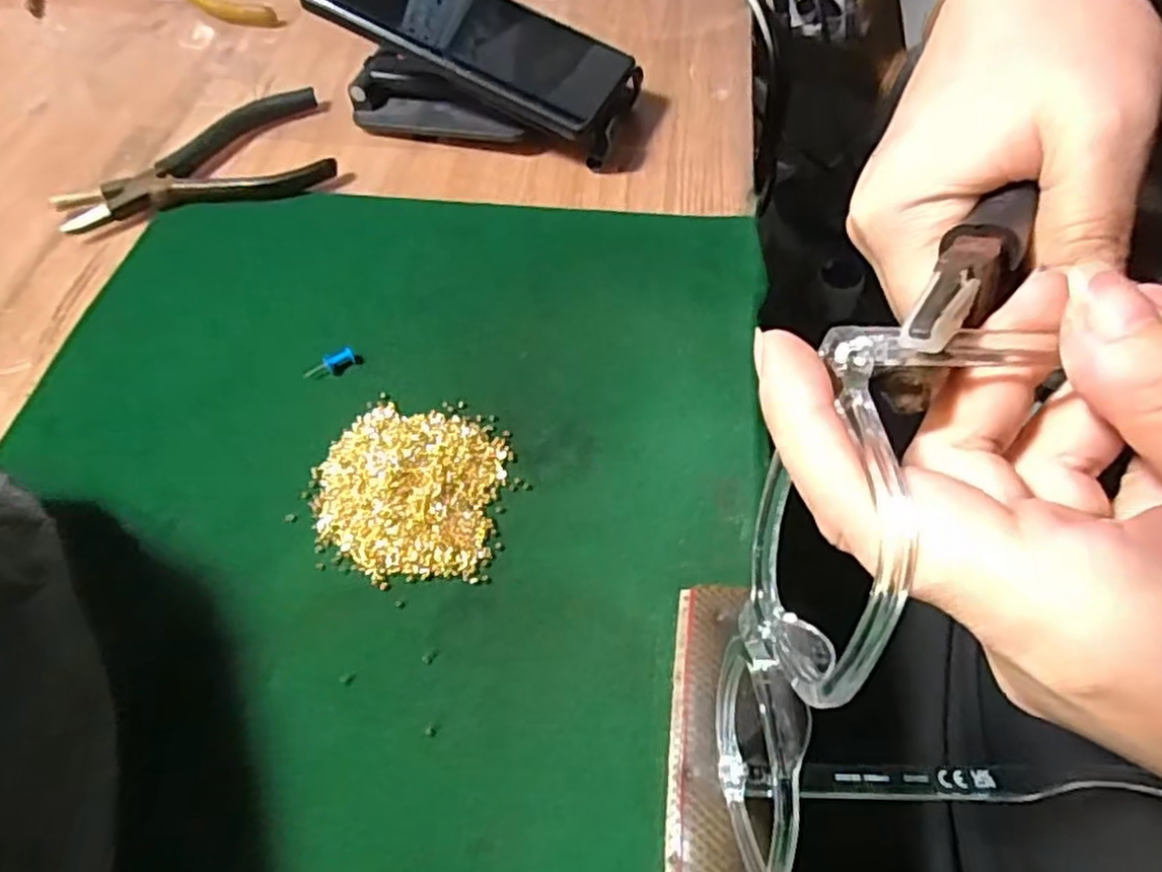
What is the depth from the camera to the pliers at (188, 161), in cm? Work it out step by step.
Edges: (60, 229), (313, 90)
Actual size across the view: about 15.4 cm
Apparent size = sqrt((313 - 60)^2 + (229 - 90)^2) = 289 px
Focal length: about 740 px
Depth = focal length * actual size / apparent size = 740 * 15.4 / 289 = 39.4 cm
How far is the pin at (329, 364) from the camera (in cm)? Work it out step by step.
Edges: (305, 378), (356, 353)
Actual size across the view: about 2.5 cm
Apparent size = sqrt((356 - 305)^2 + (378 - 353)^2) = 57 px
Depth = focal length * actual size / apparent size = 740 * 2.5 / 57 = 32.5 cm
